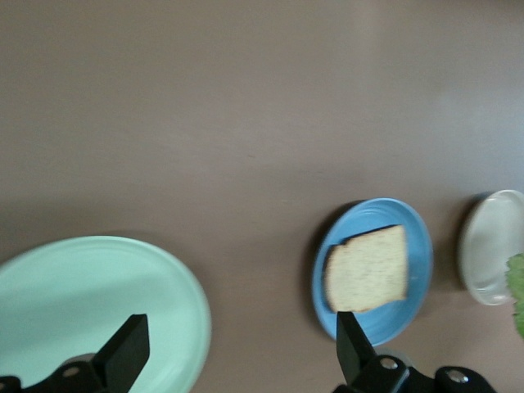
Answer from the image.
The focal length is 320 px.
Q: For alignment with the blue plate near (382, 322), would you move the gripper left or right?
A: Right.
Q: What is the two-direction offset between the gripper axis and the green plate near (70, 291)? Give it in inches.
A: Left by 6 inches and down by 1 inch.
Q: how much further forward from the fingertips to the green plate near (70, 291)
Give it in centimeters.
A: 11 centimeters.
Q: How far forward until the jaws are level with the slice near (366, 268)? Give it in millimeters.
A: 253 millimeters.
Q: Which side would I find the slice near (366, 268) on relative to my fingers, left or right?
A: Right.
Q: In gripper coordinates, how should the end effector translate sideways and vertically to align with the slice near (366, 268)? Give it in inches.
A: Move the gripper 6 inches to the right and 2 inches down.
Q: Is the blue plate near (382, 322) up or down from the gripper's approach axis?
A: It's down.
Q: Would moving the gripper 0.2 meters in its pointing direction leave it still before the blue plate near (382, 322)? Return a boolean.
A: True
